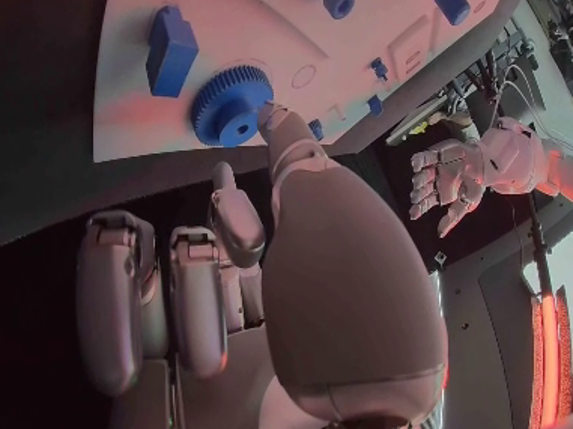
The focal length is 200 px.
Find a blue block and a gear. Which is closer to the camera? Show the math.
Blue block: pixel (170, 50), depth ≈ 5.7 cm
Gear: pixel (230, 104), depth ≈ 12.0 cm
Comparison: 5.7 < 12.0
Closer to the camera: blue block
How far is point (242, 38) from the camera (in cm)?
9.6
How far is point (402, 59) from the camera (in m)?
0.195
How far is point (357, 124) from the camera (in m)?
0.397
